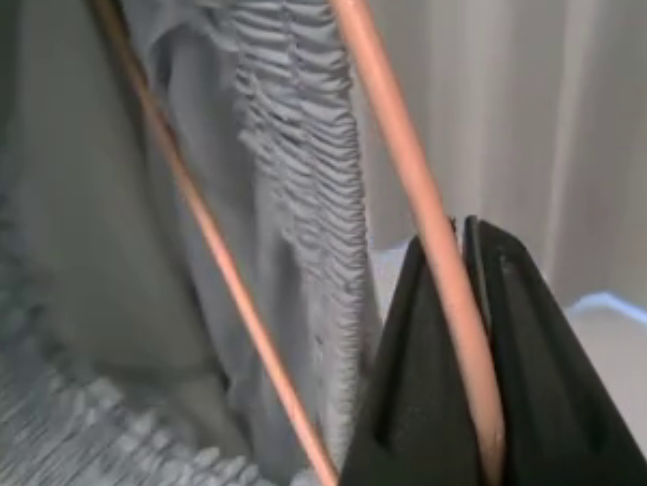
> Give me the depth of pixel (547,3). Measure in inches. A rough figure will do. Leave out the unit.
43
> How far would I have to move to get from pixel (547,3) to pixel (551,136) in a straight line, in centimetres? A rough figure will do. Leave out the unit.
24
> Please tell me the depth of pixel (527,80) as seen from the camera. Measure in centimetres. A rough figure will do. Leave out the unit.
118
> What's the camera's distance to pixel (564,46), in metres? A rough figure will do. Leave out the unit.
1.10
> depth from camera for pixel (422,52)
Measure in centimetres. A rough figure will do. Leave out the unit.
130
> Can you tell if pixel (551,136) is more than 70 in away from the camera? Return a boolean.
false
